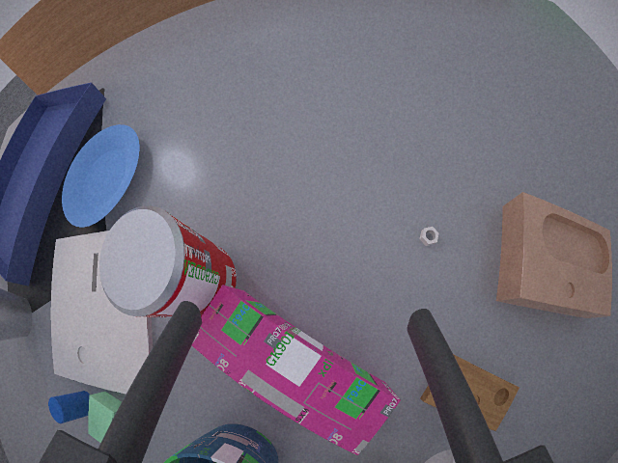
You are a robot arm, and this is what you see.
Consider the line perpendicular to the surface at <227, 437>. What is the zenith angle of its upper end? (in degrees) 85
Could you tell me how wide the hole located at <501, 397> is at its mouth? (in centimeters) 1.9
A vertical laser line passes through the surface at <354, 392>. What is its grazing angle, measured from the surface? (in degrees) 90
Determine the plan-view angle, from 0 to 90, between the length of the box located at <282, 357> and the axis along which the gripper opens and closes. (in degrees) 32
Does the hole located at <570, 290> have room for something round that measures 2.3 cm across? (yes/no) No
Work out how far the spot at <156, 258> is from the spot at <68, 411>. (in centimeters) 25.0
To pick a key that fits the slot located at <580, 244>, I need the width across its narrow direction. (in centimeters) 5.0
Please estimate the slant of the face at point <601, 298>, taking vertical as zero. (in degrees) 90
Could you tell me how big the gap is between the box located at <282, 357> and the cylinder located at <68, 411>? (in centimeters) 20.3
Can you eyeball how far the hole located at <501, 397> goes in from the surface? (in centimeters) 0.7
